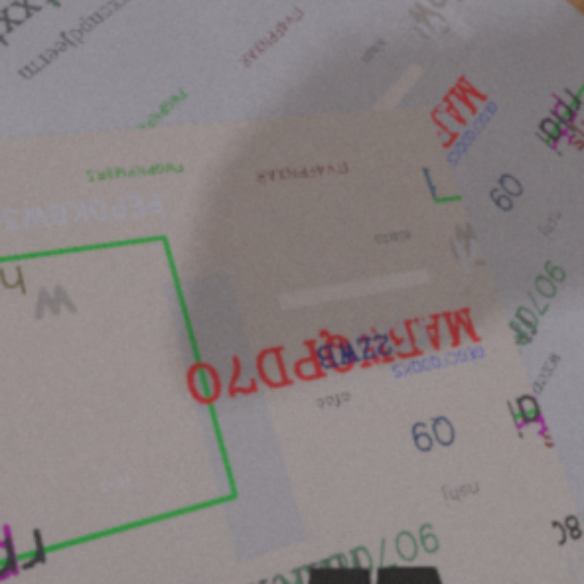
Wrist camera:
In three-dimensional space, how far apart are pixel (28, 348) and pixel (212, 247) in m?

0.049

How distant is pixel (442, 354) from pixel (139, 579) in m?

0.094

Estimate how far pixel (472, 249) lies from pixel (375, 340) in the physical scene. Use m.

0.043

